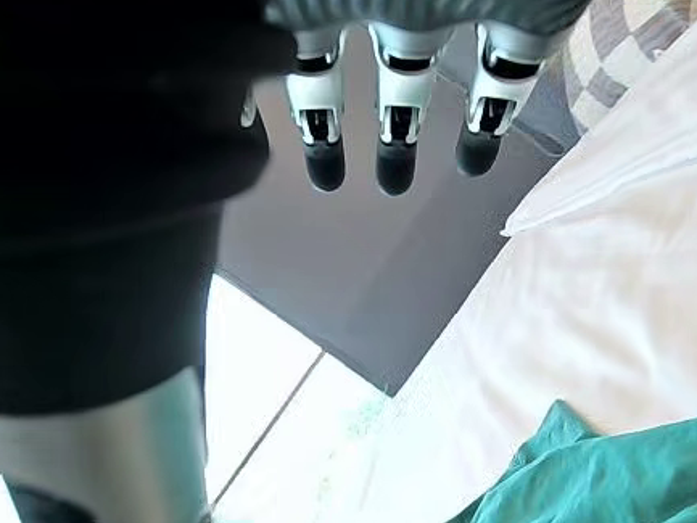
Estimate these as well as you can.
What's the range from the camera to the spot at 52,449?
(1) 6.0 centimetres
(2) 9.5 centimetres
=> (1)
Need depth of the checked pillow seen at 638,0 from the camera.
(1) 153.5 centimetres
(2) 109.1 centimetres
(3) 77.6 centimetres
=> (3)
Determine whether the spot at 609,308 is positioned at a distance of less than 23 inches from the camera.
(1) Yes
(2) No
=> (1)
